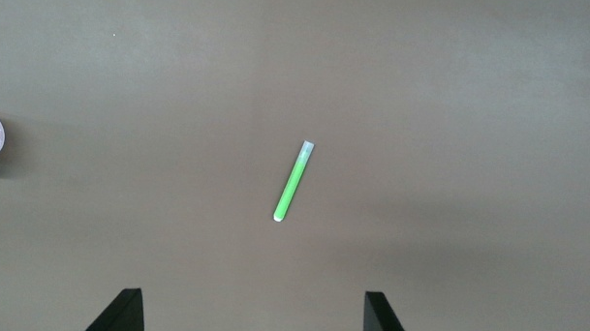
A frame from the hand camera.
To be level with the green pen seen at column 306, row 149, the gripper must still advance 41.2 centimeters.
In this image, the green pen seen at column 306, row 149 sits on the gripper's right.
